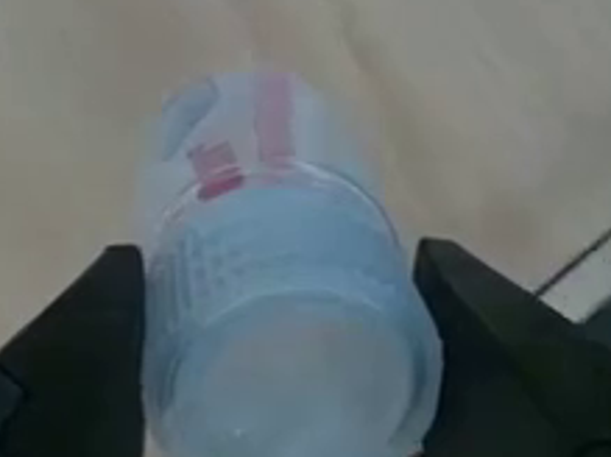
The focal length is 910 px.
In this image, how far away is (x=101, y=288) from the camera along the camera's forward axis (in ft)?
0.297

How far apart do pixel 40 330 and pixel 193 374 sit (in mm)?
14

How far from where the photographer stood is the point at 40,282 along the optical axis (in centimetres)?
33.0

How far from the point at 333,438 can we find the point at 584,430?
2.6 cm

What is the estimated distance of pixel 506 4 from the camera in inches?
7.01

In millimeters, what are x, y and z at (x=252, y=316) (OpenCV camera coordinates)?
(-5, 8, 80)

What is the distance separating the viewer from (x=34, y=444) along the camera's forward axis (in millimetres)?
62

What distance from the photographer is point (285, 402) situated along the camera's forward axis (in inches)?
3.29

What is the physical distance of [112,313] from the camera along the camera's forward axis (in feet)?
0.275

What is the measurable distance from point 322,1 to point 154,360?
104mm

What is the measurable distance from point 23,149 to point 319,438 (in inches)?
10.06

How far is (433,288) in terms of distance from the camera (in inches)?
3.82

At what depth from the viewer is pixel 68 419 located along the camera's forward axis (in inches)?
2.61

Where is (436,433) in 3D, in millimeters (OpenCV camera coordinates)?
(12, 19, 90)

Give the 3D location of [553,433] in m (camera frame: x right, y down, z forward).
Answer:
(0.017, 0.014, 0.068)

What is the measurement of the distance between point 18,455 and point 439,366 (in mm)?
43

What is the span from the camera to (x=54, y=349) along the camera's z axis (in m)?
0.076
